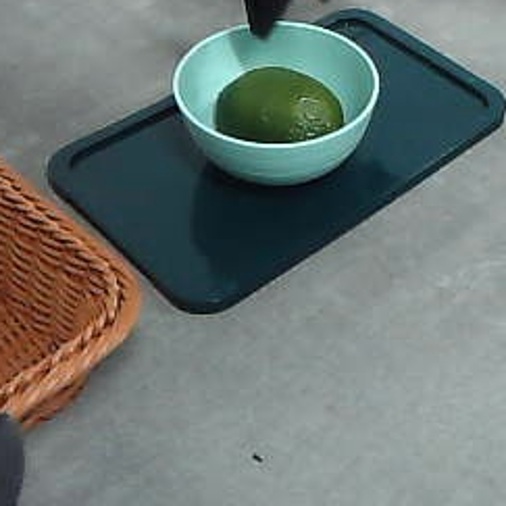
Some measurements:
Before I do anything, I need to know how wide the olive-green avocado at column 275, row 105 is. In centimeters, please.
About 7.4 centimeters
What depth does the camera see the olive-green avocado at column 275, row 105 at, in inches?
About 22.0 inches
